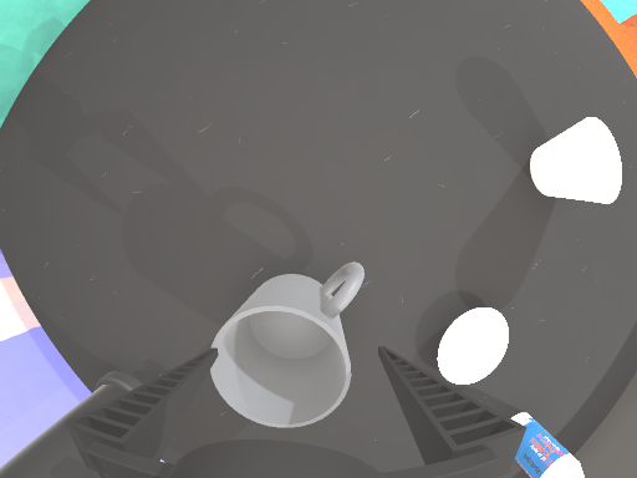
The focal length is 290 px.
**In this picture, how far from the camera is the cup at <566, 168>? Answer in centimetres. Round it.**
approx. 19cm

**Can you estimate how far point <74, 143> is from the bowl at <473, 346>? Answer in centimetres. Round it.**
approx. 51cm

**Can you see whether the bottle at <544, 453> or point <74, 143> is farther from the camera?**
point <74, 143>

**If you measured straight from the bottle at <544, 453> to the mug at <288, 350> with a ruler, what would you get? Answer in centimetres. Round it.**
approx. 32cm

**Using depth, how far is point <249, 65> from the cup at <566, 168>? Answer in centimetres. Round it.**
approx. 32cm

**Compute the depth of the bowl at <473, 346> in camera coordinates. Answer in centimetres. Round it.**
approx. 26cm

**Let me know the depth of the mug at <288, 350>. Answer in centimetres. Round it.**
approx. 26cm

